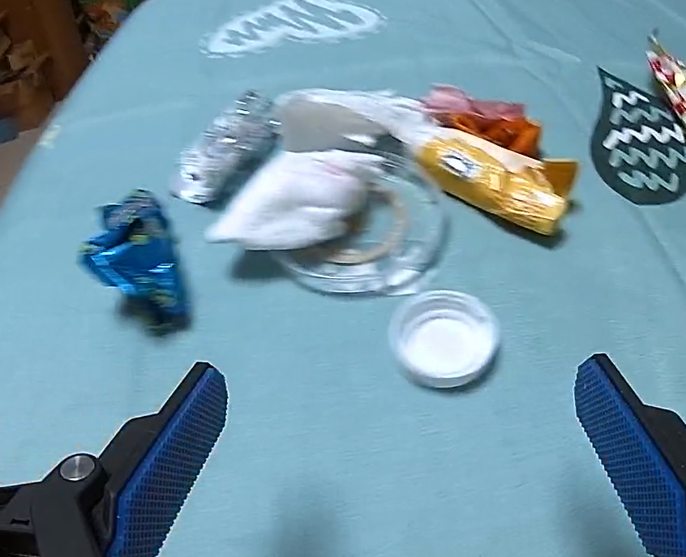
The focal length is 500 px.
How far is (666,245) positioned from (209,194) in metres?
0.243

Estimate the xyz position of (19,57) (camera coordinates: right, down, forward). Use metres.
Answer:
(-1.447, -0.899, 1.681)

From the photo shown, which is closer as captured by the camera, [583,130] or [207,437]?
[207,437]

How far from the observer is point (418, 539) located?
152mm

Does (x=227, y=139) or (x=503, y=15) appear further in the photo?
(x=503, y=15)

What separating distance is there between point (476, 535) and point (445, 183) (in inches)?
6.58

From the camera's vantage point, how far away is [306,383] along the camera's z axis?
19.4 centimetres

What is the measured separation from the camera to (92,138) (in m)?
0.325

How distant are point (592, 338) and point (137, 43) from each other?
47.1 centimetres

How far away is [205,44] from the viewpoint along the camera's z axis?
402 millimetres

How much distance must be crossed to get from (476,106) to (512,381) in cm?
16.3

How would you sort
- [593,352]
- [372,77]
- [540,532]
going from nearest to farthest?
[540,532] → [593,352] → [372,77]

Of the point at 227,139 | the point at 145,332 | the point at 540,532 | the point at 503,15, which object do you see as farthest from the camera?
the point at 503,15

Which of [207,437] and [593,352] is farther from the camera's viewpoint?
[593,352]

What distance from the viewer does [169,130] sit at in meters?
0.316

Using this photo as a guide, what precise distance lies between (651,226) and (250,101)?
0.235 metres

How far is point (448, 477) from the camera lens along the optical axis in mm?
165

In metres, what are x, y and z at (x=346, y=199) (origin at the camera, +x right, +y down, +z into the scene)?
(0.001, -0.036, 0.225)

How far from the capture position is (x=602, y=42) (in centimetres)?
36.5

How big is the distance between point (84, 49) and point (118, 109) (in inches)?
84.52

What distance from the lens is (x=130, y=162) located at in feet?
0.976

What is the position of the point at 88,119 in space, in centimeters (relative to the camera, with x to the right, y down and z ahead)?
(-20.3, -11.8, 34.1)

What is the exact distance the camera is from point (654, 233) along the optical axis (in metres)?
0.224
